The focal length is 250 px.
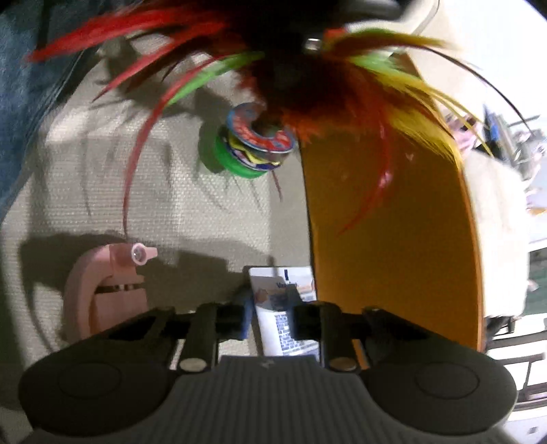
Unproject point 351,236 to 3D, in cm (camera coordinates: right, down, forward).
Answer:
(6.4, 0.5, 19.0)

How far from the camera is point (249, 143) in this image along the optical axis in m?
0.144

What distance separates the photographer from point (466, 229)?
4.88 inches

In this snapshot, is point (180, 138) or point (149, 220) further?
point (180, 138)

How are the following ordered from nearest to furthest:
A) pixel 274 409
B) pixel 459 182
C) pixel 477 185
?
pixel 274 409
pixel 459 182
pixel 477 185

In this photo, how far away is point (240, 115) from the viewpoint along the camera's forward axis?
14.9cm

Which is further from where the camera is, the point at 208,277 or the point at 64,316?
the point at 208,277

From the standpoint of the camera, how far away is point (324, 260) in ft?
0.682

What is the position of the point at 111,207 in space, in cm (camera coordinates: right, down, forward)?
(-9.6, -1.4, 13.5)

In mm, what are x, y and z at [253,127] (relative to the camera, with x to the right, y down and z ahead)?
(-9, -62, 147)

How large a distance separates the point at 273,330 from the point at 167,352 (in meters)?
0.116

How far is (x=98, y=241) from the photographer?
0.421 ft

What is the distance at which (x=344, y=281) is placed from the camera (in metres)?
0.191

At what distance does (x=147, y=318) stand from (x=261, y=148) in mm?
110

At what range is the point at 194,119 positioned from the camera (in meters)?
0.178

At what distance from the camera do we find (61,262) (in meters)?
0.112

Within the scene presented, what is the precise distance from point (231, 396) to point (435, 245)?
151 millimetres

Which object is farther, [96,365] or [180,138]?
[180,138]

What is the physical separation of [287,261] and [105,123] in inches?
6.83

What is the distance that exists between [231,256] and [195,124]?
10.3cm

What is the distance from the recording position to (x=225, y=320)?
9.1cm

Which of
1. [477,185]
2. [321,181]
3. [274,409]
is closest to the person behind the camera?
[274,409]

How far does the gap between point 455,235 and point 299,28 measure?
0.143 metres
